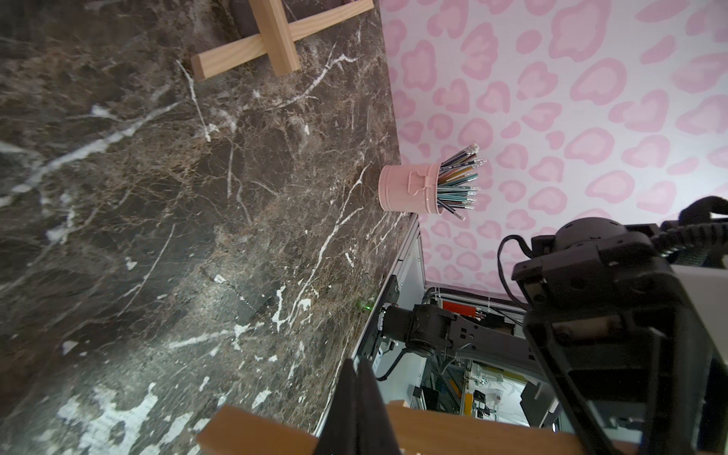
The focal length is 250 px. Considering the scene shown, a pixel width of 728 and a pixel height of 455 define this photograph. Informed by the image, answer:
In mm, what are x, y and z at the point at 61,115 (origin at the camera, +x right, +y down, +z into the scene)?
(-164, -58, 142)

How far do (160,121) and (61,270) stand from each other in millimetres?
106

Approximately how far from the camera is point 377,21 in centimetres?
45.2

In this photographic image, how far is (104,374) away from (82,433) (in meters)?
0.033

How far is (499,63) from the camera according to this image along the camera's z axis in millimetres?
496

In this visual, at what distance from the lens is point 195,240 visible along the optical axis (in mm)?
210

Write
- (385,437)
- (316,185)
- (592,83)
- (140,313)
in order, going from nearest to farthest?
(385,437) < (140,313) < (316,185) < (592,83)

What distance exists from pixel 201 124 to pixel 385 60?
1.350 ft

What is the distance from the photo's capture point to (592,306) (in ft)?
0.435

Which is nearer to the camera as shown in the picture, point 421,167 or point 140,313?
point 140,313

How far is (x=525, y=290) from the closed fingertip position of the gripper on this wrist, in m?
0.126

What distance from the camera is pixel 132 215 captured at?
17.3 centimetres

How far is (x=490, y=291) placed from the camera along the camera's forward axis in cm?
87.1

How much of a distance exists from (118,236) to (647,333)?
0.292m

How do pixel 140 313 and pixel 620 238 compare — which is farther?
pixel 140 313

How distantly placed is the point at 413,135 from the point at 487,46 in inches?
8.68

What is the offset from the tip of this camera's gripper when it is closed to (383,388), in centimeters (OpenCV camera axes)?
(6.6, 31.1, 51.2)

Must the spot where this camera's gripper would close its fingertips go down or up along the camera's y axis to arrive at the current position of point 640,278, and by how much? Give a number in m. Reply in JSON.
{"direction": "up", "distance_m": 0.028}

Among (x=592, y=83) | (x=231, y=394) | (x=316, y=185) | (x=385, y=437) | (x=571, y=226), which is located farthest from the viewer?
(x=592, y=83)

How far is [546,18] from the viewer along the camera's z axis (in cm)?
43.3

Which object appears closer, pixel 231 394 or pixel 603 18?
pixel 231 394

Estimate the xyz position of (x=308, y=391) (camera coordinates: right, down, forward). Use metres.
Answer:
(-0.066, 0.217, 0.360)

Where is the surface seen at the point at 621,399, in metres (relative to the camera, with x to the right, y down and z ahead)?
(0.132, 0.080, 0.126)

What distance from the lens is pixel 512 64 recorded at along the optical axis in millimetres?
489

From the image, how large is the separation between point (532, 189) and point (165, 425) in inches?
29.39

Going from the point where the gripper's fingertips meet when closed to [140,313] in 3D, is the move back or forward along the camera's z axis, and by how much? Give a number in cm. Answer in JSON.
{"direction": "forward", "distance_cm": 8.6}

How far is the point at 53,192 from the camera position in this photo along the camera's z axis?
14.1cm
